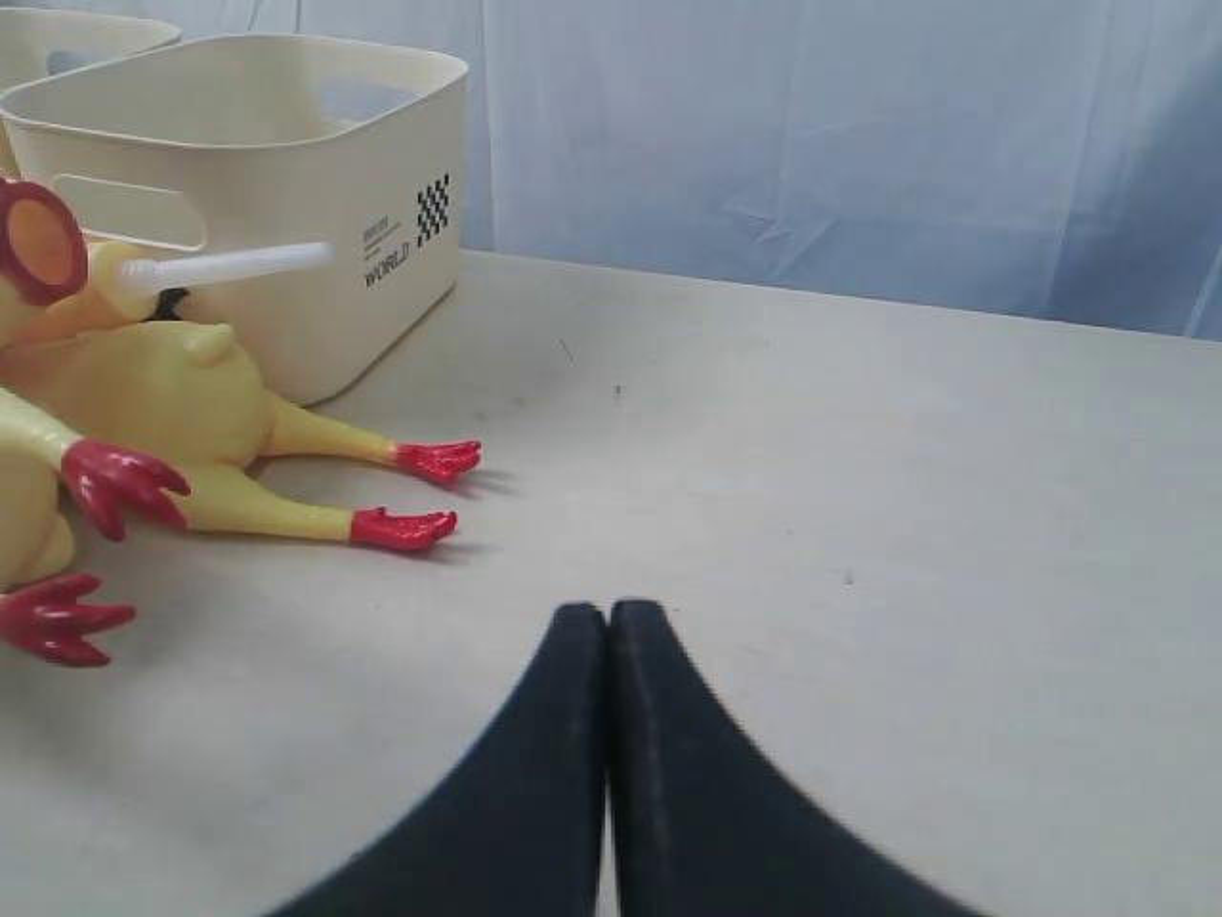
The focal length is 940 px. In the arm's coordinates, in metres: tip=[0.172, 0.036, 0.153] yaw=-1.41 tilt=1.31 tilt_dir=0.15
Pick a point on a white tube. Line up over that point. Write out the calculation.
White tube: pixel (146, 276)
Spot straight below the gripper: below the image
Offset right in the image ≈ -0.197 m
Offset up in the image ≈ 0.303 m
Image right, in the arm's axes = (cos(yaw), sin(yaw)) = (cos(-1.41), sin(-1.41)) = (0.160, -0.987)
Image up, in the arm's axes = (-sin(yaw), cos(yaw)) = (0.987, 0.160)
Move = offset right × image right + offset up × image up = -0.197 × (0.160, -0.987) + 0.303 × (0.987, 0.160) = (0.268, 0.243) m
Target = tip + move = (0.172, 0.036) + (0.268, 0.243) = (0.440, 0.279) m
Distance to move = √(0.268² + 0.243²) = 0.362 m
Already lined up (within 0.02 m)? 0.362 ≥ 0.02, so no
